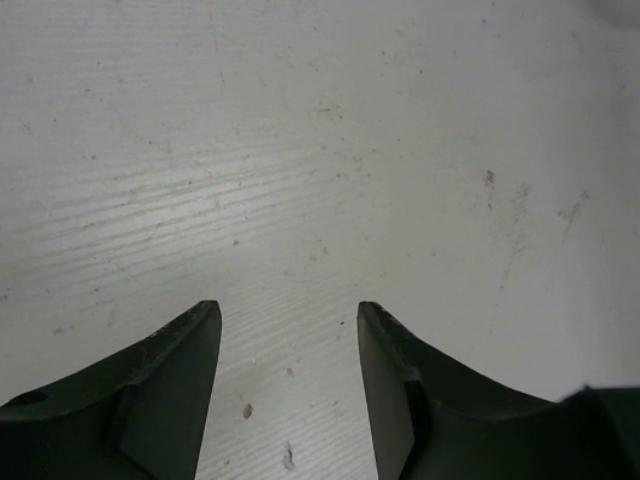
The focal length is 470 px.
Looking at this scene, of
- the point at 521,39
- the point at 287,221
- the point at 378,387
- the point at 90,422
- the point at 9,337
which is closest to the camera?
the point at 90,422

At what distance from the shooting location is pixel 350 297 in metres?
0.225

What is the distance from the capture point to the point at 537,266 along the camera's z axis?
303 millimetres

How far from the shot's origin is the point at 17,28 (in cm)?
17.1

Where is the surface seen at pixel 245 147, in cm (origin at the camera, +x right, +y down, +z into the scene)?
(-3.3, -4.1, 21.0)

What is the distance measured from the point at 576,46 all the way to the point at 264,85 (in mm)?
280

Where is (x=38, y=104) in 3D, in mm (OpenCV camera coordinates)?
(-103, -50, 170)

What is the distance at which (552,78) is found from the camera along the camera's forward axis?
349mm

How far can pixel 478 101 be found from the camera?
0.986 ft

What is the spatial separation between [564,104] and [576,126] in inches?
0.74

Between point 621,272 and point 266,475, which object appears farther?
point 621,272

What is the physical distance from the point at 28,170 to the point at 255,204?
0.087 metres

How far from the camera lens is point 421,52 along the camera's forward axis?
0.282 m

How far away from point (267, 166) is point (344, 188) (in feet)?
0.138

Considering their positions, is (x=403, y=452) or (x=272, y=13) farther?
(x=272, y=13)

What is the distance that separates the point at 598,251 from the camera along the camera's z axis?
0.341 meters

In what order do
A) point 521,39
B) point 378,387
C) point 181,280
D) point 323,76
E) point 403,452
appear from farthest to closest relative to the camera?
point 521,39, point 323,76, point 181,280, point 378,387, point 403,452

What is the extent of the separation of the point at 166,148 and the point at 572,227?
0.902 ft

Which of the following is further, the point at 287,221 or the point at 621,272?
the point at 621,272

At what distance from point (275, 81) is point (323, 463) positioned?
175 mm

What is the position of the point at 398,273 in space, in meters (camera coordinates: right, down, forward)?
(0.040, 0.017, 0.242)

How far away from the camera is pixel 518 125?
318 mm

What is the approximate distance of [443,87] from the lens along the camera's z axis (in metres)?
0.286
